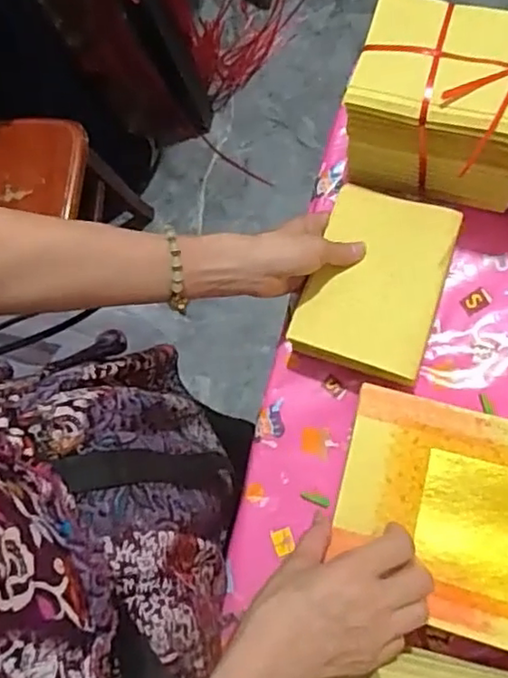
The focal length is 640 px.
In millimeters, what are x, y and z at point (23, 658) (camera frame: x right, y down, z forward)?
(-91, 125, 282)

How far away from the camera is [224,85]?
1488 mm

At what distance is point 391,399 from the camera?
0.517m

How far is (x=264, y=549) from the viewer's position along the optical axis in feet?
1.956

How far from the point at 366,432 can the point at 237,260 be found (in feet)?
0.563

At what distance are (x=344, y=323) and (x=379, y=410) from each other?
8.7 cm

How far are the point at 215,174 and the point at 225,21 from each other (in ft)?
1.311

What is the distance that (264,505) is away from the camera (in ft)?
1.960

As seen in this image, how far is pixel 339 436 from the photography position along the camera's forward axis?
59.8 cm

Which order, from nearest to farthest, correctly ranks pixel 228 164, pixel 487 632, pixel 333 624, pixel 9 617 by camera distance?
pixel 9 617
pixel 333 624
pixel 487 632
pixel 228 164

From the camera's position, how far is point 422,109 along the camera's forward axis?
0.482m

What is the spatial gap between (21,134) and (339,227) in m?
0.761

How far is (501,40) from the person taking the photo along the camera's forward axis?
0.474m

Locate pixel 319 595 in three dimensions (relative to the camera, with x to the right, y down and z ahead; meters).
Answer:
(0.044, 0.161, 0.431)

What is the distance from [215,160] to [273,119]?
0.168 m

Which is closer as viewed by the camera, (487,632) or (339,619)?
(339,619)

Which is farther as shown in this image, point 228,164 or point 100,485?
point 228,164

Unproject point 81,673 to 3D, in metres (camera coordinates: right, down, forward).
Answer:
(-0.075, 0.146, 0.312)

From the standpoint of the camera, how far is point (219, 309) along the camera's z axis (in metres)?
1.434

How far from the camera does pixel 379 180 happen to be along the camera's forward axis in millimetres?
600

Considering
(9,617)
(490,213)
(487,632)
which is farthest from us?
(490,213)

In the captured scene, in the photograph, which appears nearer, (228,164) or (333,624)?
(333,624)

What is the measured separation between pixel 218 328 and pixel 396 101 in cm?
97.2
